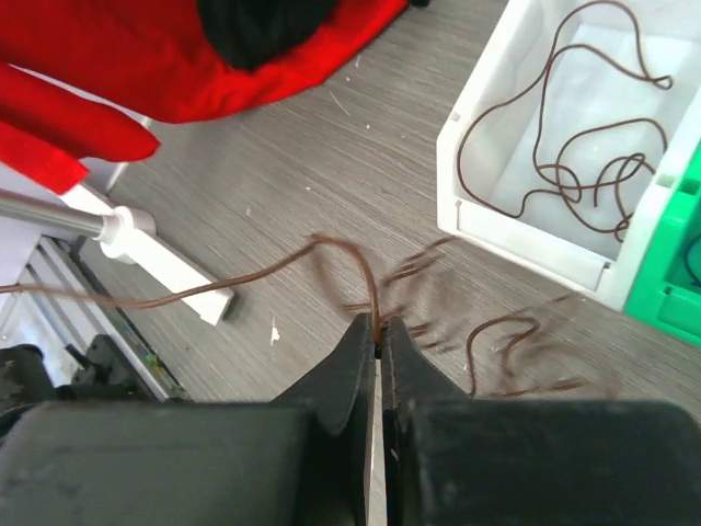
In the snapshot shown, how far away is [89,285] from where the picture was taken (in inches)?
22.48

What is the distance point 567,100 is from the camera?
12.00 inches

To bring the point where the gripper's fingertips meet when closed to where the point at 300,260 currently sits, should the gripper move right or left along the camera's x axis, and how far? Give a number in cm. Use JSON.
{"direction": "left", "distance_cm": 4.9}

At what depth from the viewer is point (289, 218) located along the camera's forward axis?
41.9cm

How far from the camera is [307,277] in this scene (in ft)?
1.295

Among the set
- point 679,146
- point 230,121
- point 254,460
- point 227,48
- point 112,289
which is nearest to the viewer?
point 254,460

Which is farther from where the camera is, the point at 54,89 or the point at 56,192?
the point at 56,192

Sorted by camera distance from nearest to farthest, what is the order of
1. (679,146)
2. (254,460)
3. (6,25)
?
1. (254,460)
2. (679,146)
3. (6,25)

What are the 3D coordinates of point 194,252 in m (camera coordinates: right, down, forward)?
(-0.152, -0.010, 0.479)

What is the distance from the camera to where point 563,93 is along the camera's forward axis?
1.007ft

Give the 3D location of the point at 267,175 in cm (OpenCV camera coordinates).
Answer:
(-7.5, -8.0, 44.6)

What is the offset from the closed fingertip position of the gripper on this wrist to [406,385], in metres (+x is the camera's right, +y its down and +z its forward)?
(0.002, 0.003, -0.061)

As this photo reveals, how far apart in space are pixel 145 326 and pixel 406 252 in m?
0.300

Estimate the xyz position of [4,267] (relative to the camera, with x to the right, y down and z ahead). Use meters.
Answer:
(-0.445, 0.007, 0.643)

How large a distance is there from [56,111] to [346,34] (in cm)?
23.0

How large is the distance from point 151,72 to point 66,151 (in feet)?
0.369

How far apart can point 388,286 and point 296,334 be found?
9.1cm

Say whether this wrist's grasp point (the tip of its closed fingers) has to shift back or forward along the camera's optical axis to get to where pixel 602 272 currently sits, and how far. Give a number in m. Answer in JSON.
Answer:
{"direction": "forward", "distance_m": 0.084}

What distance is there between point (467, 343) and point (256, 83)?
302 millimetres

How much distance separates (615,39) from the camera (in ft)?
0.969

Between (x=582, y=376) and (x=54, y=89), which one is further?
(x=54, y=89)

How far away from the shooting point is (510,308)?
11.74 inches

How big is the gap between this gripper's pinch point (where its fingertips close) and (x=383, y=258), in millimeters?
212

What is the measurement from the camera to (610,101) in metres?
0.289

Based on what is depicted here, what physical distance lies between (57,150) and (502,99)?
0.948 feet

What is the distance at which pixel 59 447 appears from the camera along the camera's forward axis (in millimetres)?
34

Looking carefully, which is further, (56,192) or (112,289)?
(112,289)
